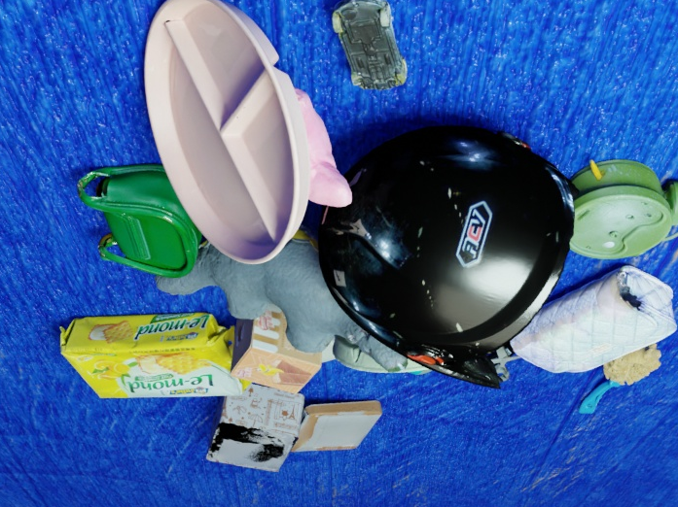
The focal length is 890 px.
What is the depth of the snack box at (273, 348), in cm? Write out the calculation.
Opposite edges: (232, 354), (321, 354)
Physical size ~ 11.4 cm
Size in pixels = 321 - 232 = 89 px
Depth = focal length * physical size / size in pixels = 890 * 11.4 / 89 = 114.0 cm
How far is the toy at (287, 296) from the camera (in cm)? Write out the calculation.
Opposite edges: (193, 267), (405, 359)
Physical size ~ 26.0 cm
Size in pixels = sqrt((405 - 193)**2 + (359 - 267)**2) = 231 px
Depth = focal length * physical size / size in pixels = 890 * 26.0 / 231 = 100.2 cm
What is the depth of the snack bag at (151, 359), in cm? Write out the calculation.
Opposite edges: (61, 354), (232, 349)
Physical size ~ 24.1 cm
Size in pixels = sqrt((232 - 61)**2 + (354 - 349)**2) = 171 px
Depth = focal length * physical size / size in pixels = 890 * 24.1 / 171 = 125.4 cm
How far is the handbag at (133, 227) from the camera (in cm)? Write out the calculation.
Opposite edges: (80, 178), (190, 271)
Physical size ~ 15.7 cm
Size in pixels = sqrt((190 - 80)**2 + (271 - 178)**2) = 144 px
Depth = focal length * physical size / size in pixels = 890 * 15.7 / 144 = 97.0 cm
